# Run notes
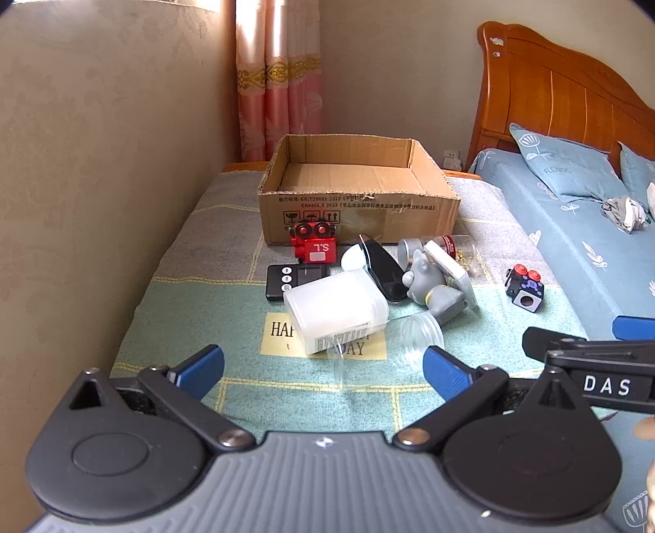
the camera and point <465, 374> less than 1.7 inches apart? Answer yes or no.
No.

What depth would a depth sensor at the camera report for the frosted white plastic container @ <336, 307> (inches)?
Roughly 10.7 inches.

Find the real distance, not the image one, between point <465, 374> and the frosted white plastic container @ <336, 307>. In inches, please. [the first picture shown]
Roughly 7.0 inches.

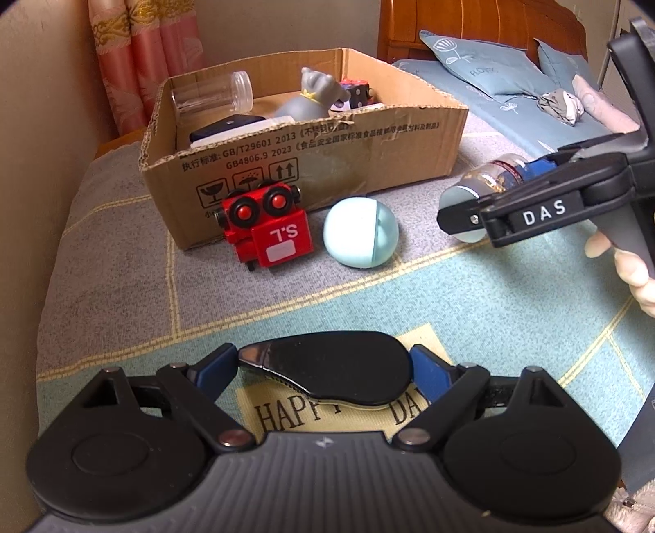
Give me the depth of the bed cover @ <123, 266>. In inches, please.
Roughly 7.9 inches.

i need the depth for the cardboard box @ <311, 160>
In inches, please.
Roughly 7.7 inches.

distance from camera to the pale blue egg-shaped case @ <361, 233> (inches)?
Roughly 7.6 inches.

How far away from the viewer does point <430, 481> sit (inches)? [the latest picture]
Roughly 1.8 inches.

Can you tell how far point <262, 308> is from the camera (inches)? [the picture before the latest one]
Roughly 12.8 inches.

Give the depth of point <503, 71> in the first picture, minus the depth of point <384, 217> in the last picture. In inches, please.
27.7 inches.

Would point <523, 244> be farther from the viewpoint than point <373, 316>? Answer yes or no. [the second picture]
Yes.

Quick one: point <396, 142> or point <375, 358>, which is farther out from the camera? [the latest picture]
Point <396, 142>.

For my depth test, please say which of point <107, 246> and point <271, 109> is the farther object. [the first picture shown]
Point <271, 109>.

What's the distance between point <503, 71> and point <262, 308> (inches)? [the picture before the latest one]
Roughly 53.6 inches.

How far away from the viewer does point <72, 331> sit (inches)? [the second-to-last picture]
Roughly 8.9 inches.

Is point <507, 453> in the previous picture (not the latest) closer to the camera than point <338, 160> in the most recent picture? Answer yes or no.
Yes.

